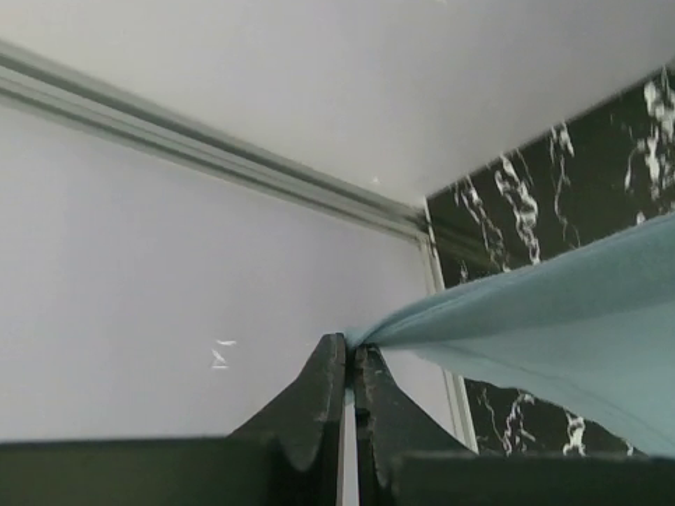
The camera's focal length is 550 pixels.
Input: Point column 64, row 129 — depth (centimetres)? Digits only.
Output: 41.4
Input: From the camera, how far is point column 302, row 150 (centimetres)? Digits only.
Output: 54.5
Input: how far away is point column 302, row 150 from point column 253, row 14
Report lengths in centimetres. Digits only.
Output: 17.2
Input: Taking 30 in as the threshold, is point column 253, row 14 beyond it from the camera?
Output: Nope
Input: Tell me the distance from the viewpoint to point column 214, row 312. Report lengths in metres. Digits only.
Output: 0.446
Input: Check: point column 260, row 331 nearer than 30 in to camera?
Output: Yep
